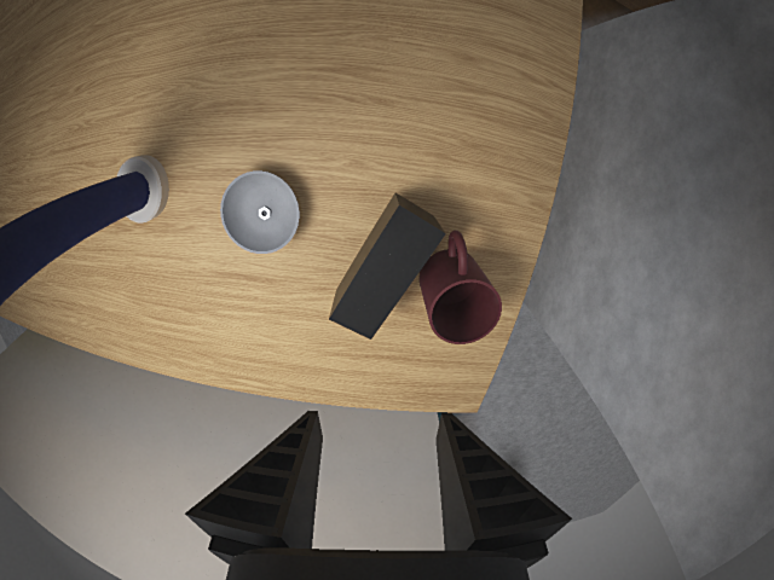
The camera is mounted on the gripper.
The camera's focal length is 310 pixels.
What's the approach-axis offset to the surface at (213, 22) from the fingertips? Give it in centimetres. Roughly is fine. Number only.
27

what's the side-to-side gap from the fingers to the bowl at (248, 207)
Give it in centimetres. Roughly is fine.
left: 16

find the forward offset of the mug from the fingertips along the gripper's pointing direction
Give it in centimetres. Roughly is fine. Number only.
27

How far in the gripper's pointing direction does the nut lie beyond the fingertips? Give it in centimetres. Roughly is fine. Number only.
26

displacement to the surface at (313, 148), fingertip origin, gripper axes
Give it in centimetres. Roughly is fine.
left: 8, then up: 10, then forward: 27

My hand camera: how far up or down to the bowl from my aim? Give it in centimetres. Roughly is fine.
up: 4

